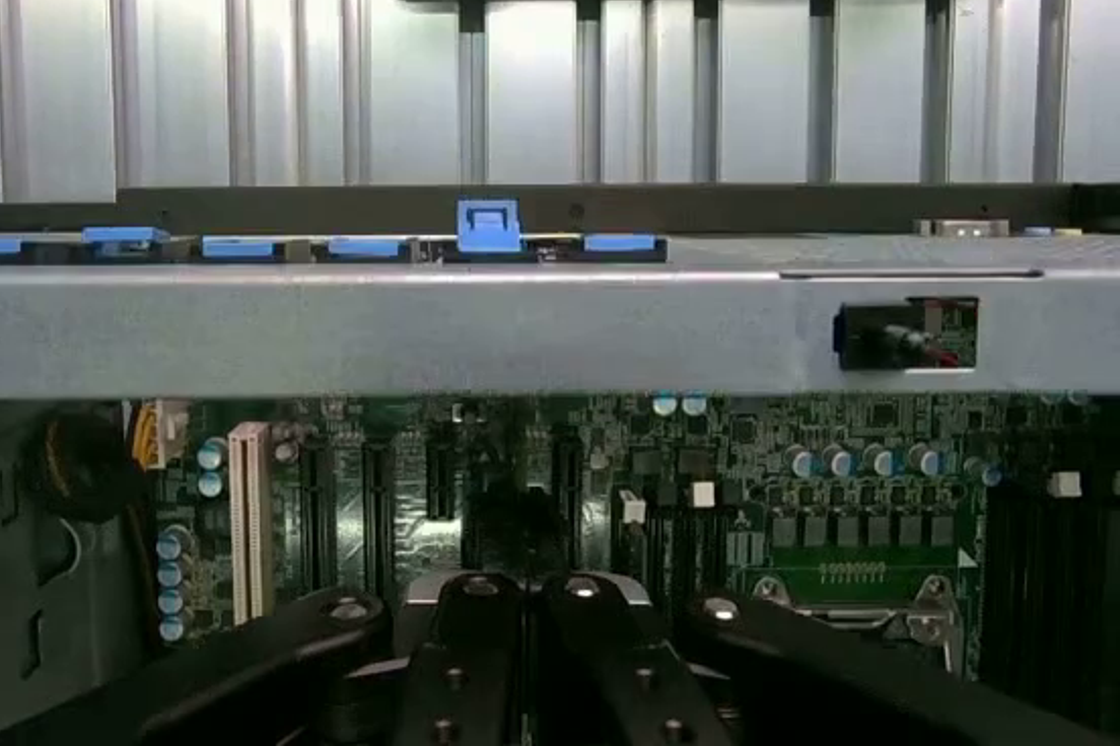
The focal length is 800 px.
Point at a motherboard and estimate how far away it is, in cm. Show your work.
Location: (832, 507)
Edge pixels: (157, 520), (985, 535)
Apparent size = √((985 − 157)² + (535 − 520)²) = 828 px
Physical size ≈ 27.3 cm
Distance = focal length × physical size / apparent size = 800 × 27.3 / 828 = 26.4 cm
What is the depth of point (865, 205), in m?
0.257
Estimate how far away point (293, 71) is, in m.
0.269
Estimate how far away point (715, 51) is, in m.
0.271
